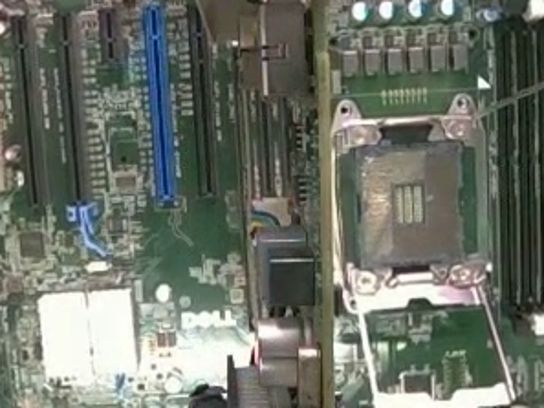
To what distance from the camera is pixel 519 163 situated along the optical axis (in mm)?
353

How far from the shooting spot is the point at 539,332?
1.131 ft

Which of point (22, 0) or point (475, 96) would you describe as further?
point (475, 96)

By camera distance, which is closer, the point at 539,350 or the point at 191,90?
the point at 191,90

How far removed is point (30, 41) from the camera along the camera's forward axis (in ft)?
1.08

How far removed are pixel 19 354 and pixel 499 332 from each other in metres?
0.24

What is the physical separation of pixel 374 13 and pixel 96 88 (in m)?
0.14

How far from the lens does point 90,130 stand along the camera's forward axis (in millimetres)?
337

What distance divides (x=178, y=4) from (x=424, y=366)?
0.698 feet

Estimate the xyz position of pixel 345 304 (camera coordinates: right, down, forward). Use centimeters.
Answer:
(3.5, 4.9, 35.3)

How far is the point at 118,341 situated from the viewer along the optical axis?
0.34m

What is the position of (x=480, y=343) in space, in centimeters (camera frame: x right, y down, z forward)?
(10.3, 6.9, 36.3)

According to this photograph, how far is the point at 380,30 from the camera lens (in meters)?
0.34

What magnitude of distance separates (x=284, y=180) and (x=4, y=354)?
161 millimetres

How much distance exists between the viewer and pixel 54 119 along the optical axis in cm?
33.4

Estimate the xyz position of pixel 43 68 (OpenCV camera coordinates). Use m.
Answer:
(-0.108, -0.064, 0.332)

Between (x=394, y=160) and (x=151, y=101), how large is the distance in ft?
0.39

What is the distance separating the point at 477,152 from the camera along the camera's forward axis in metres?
0.35

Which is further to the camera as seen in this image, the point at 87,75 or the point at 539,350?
the point at 539,350

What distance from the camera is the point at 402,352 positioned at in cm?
36.1

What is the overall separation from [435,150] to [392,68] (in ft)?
0.14
